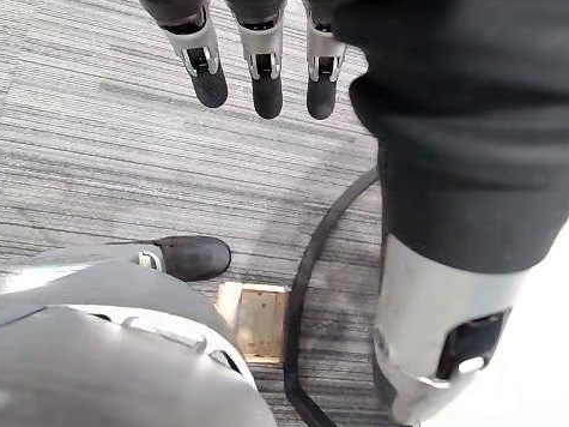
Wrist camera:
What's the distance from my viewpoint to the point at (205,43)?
13.9 centimeters.
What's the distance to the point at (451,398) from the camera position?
9.1 centimeters.
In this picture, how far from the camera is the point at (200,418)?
9.1 centimeters.
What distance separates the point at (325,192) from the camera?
65.9 centimeters.
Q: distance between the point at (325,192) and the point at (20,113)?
52.2 centimeters.
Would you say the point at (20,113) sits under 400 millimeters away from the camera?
No.
